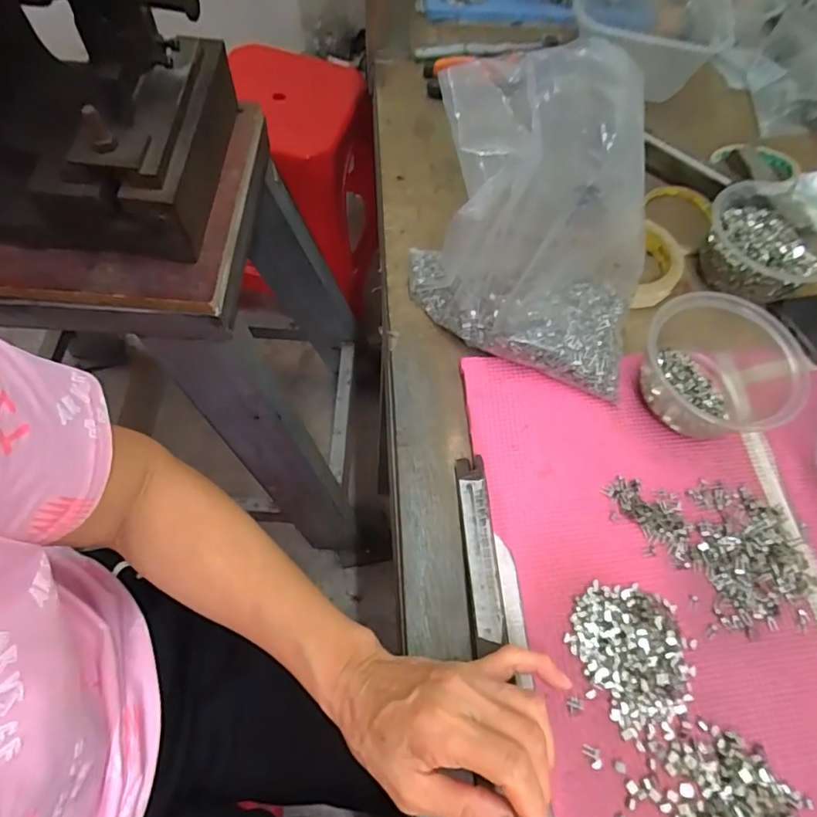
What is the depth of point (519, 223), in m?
0.34
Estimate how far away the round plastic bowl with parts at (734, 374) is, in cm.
42.9
